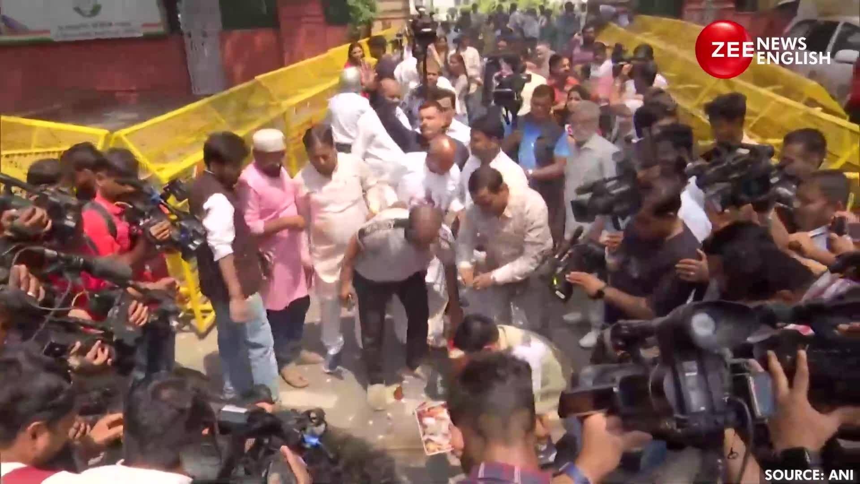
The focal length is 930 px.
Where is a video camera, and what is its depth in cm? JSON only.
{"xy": [744, 178], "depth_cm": 490.7}
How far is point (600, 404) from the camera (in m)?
4.04
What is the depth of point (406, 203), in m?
5.52
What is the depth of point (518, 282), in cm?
554.0
